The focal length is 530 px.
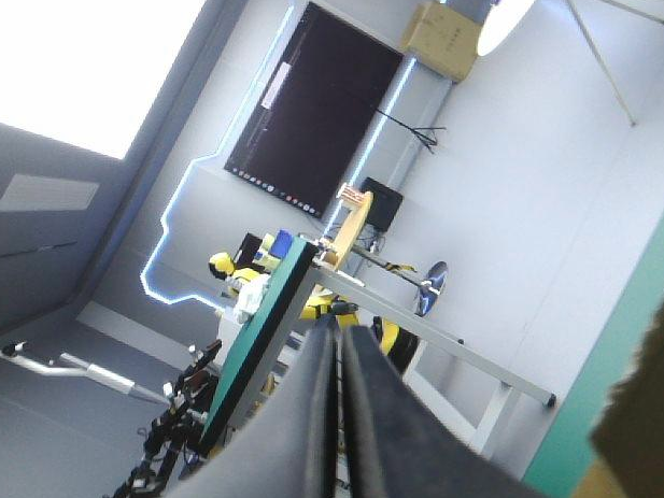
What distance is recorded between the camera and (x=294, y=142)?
5770 millimetres

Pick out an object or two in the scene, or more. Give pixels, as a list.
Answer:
- box [637,426]

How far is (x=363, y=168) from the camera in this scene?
5758 millimetres

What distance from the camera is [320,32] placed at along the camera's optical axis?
5.624m

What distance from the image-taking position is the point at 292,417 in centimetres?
8.1

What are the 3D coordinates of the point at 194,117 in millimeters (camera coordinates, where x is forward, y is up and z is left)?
(5853, 1458, 1525)

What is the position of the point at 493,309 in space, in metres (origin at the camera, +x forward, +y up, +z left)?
(2.662, -0.298, -0.800)

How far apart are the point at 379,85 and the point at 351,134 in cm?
60.3

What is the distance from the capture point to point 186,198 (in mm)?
5942

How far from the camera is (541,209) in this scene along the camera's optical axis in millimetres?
2683

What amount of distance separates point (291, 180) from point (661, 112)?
4.099m

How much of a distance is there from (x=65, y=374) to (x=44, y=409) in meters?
2.426

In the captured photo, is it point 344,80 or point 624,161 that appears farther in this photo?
point 344,80

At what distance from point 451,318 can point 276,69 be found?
3.758m

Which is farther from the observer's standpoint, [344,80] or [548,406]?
[344,80]

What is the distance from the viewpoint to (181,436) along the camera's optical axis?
2236 millimetres

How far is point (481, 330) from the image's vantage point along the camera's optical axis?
8.787ft

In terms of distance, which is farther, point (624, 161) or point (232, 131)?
point (232, 131)
